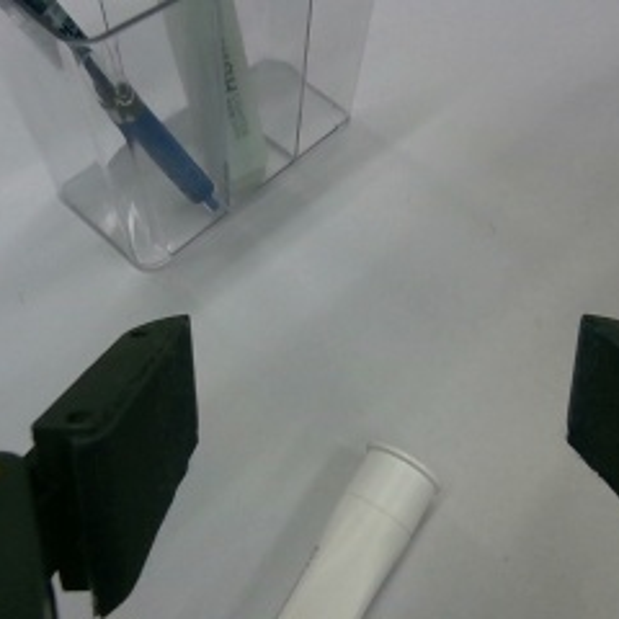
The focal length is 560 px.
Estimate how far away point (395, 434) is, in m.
0.198
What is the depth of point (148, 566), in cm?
16.9
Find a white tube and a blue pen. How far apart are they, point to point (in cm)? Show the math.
White tube: pixel (388, 496), depth ≈ 16.4 cm
Blue pen: pixel (130, 114), depth ≈ 15.5 cm
Gap across the image ≈ 13.1 cm
Depth gap = 16.4 - 15.5 = 0.9 cm
Total distance = √(gap across the image² + depth gap²) = √(13.1² + 0.9²) = 13.1 cm
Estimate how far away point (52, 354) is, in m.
0.197
